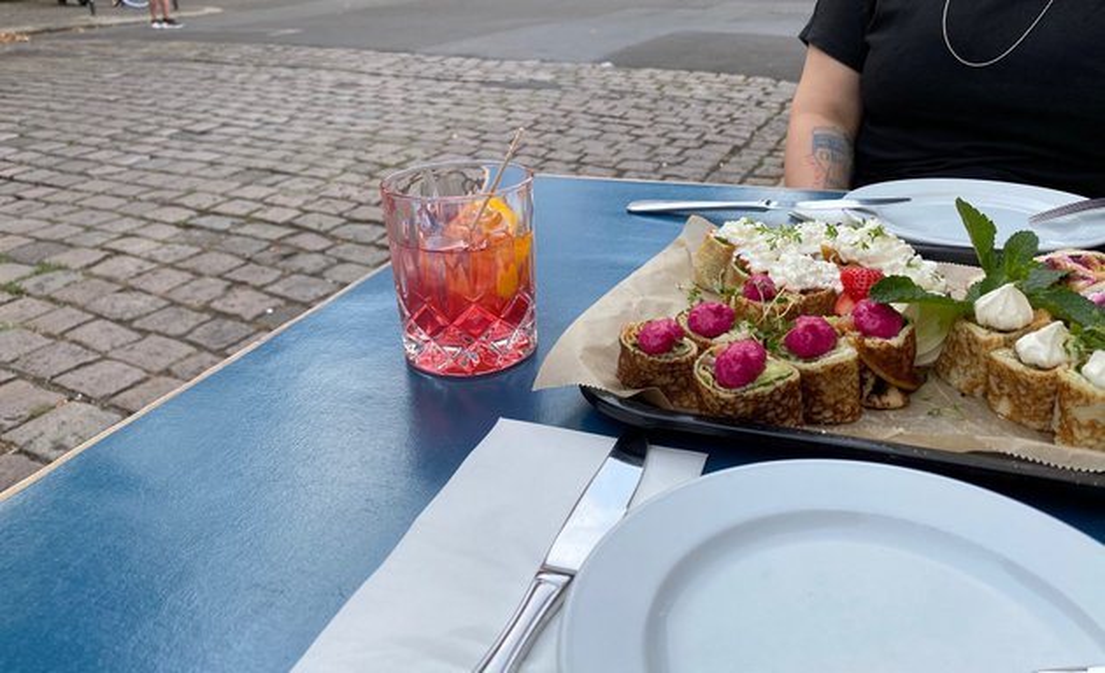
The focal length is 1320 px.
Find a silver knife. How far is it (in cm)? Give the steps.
Position in the image: (763, 204)
Endpoints: (627, 207), (907, 200)
Apparent size = √((907 − 627)² + (207 − 200)²) = 280 px
True size ≈ 19.0 cm
Distance = focal length × true size / apparent size = 1320 × 19.0 / 280 = 89.6 cm
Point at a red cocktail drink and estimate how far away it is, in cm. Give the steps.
Position in the image: (462, 265)
Endpoints: (451, 163), (474, 374)
Apparent size = √((474 − 451)² + (374 − 163)²) = 212 px
True size ≈ 11.3 cm
Distance = focal length × true size / apparent size = 1320 × 11.3 / 212 = 70.4 cm
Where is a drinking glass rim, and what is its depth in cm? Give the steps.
Position in the image: (449, 165)
Endpoints: (381, 184), (532, 174)
Apparent size = √((532 − 381)² + (184 − 174)²) = 151 px
True size ≈ 8.3 cm
Distance = focal length × true size / apparent size = 1320 × 8.3 / 151 = 72.6 cm
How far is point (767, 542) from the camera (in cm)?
56.0
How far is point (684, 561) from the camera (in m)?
0.544
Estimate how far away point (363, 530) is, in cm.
59.0
